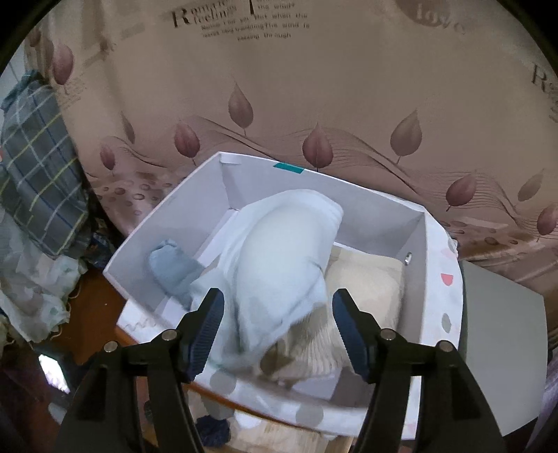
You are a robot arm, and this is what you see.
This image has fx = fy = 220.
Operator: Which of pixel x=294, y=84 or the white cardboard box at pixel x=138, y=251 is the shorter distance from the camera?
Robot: white cardboard box at pixel x=138, y=251
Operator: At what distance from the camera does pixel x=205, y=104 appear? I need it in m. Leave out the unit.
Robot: 0.349
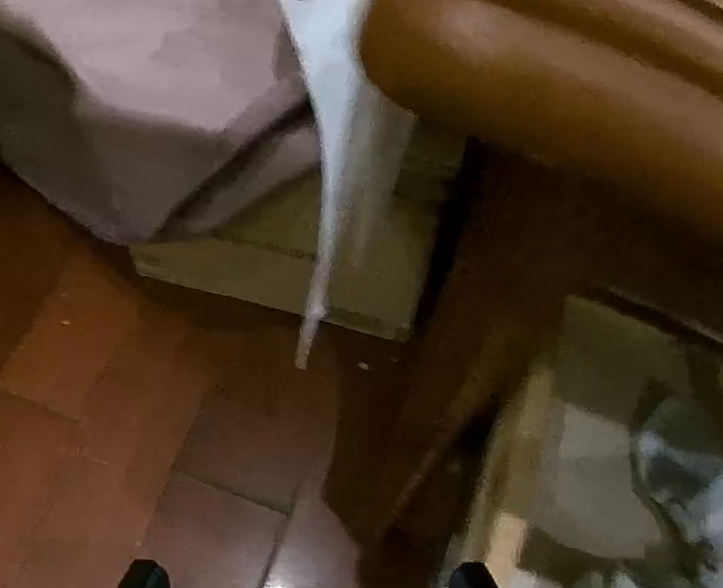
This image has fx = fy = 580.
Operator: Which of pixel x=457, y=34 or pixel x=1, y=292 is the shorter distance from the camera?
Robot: pixel x=457, y=34
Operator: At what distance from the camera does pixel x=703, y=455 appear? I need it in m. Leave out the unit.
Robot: 0.233
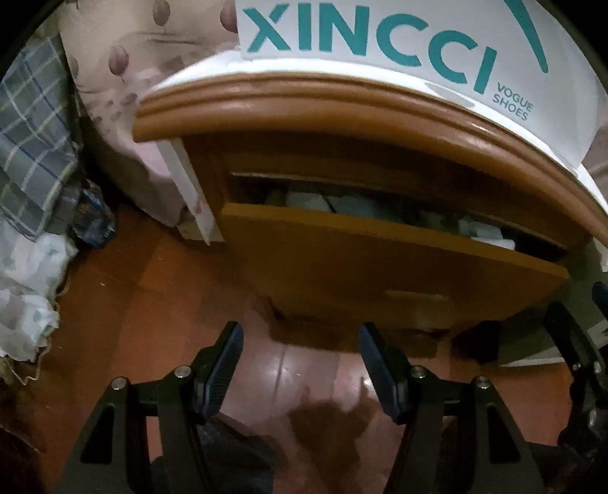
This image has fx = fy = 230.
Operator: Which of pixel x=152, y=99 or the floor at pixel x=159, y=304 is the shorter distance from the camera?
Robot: pixel x=152, y=99
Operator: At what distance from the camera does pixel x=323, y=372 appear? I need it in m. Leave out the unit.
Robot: 0.457
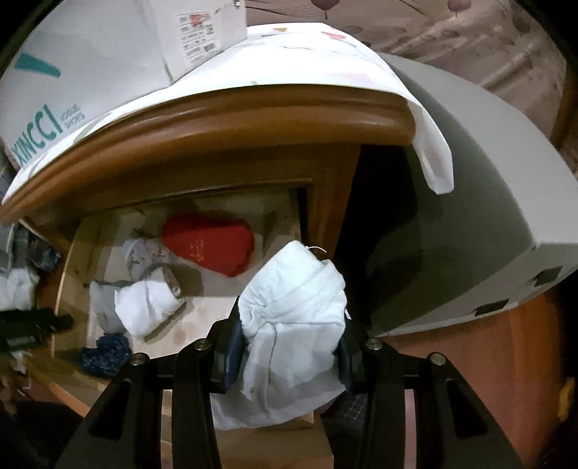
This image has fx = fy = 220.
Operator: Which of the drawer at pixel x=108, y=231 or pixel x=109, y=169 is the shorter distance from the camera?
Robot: pixel x=109, y=169
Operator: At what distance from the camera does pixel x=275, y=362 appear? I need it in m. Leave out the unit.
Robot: 0.085
